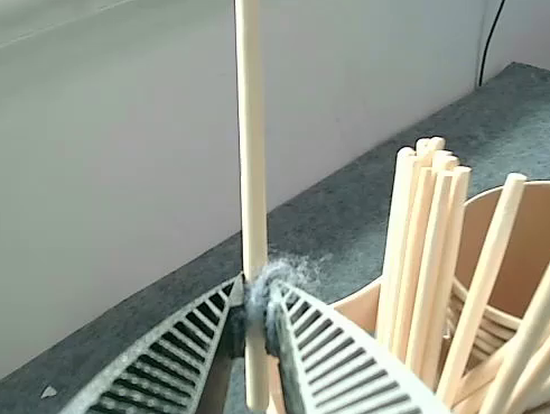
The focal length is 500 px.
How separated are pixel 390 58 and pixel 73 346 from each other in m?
0.41

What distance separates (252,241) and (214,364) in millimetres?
42

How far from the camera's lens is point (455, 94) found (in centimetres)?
62.1

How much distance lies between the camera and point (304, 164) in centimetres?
52.5

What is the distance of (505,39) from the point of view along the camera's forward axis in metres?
0.63

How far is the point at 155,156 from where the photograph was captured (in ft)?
1.38

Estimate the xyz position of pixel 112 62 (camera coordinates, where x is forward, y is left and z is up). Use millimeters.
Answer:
(366, 116, 104)

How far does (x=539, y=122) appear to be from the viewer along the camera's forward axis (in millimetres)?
546

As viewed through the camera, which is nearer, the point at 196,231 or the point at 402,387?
the point at 402,387

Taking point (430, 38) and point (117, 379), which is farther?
point (430, 38)

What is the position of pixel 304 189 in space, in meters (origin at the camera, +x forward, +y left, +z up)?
(0.541, -0.031, 0.019)

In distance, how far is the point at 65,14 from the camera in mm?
322

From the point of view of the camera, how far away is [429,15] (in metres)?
0.54

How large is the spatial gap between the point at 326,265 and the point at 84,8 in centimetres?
27.3

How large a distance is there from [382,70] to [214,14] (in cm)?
20.9

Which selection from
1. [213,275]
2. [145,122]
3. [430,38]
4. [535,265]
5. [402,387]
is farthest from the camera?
[430,38]

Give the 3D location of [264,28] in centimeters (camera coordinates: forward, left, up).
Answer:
(42.9, 0.8, 15.0)

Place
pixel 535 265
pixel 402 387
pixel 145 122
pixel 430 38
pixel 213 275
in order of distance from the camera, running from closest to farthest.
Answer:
1. pixel 402 387
2. pixel 535 265
3. pixel 145 122
4. pixel 213 275
5. pixel 430 38

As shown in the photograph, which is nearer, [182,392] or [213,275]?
[182,392]

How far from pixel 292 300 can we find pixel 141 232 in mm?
342

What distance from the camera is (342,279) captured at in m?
0.43

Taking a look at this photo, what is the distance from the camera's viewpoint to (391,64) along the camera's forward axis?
1.761 ft

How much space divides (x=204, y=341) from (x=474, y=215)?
14.6 centimetres
